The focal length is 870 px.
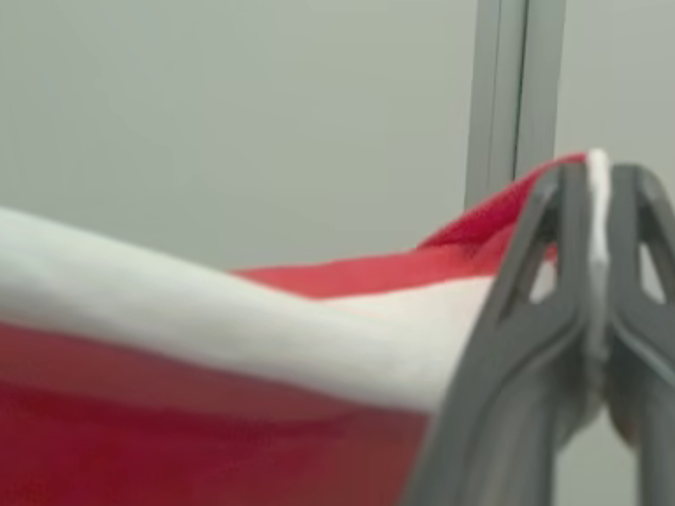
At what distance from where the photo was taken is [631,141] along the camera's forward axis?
59.6cm

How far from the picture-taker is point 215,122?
777 mm

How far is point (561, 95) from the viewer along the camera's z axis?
0.62 meters

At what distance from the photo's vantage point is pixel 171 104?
2.608 ft

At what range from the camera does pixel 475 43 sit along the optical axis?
65.3 cm

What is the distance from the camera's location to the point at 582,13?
1.972 feet

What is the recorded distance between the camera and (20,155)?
2.893 ft

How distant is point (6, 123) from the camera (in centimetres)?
88.3
